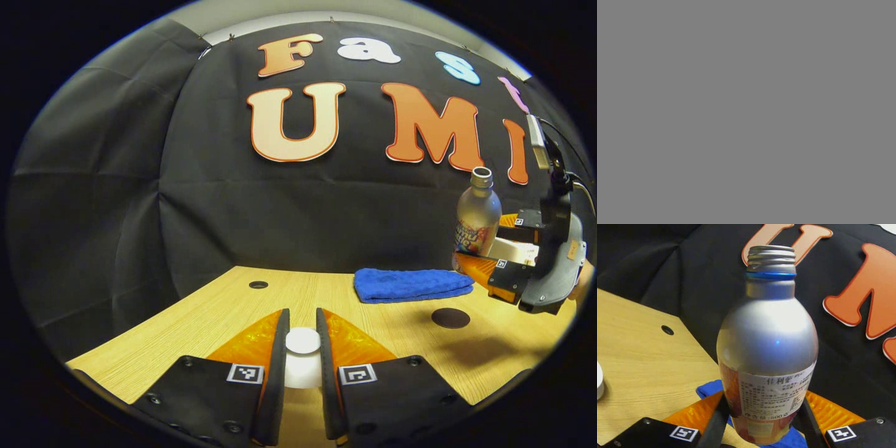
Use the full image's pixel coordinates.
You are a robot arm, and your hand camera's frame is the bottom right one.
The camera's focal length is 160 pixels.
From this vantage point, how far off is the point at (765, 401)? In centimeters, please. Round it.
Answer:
9 cm
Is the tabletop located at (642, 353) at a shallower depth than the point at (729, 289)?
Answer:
Yes
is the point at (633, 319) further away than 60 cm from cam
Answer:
No
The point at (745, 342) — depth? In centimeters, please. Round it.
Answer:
8 cm
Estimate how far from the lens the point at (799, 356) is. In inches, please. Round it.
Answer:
3 in
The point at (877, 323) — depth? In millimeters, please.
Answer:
276 mm
